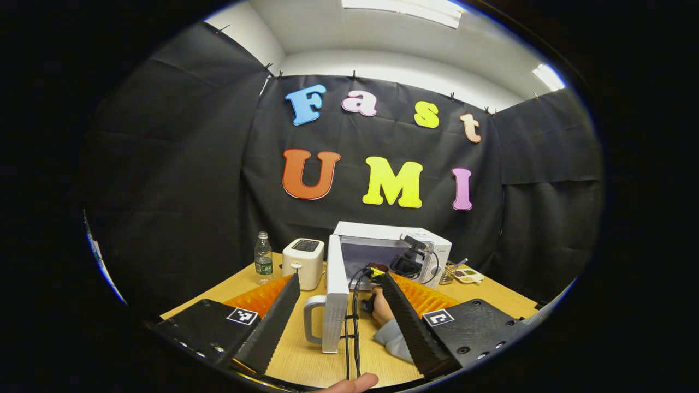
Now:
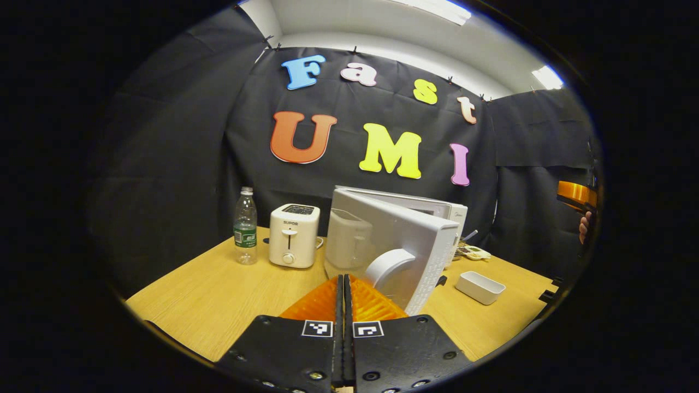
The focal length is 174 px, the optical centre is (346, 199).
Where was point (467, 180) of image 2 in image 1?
[469, 204]
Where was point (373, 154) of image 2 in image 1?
[375, 187]
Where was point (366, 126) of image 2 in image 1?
[368, 160]
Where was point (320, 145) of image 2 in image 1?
[326, 182]
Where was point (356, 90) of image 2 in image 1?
[358, 121]
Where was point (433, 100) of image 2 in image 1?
[435, 123]
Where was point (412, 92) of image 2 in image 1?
[413, 117]
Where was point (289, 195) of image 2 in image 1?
[303, 227]
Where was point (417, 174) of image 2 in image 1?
[418, 204]
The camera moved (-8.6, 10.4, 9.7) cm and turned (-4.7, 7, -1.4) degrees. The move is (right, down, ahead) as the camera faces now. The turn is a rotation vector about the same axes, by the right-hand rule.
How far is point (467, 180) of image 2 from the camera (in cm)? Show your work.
Same point in image 1: (469, 204)
Lens distortion: too large to triangulate
Estimated depth: about 87.4 cm
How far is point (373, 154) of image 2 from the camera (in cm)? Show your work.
Same point in image 1: (375, 187)
Lens distortion: too large to triangulate
Estimated depth: about 82.5 cm
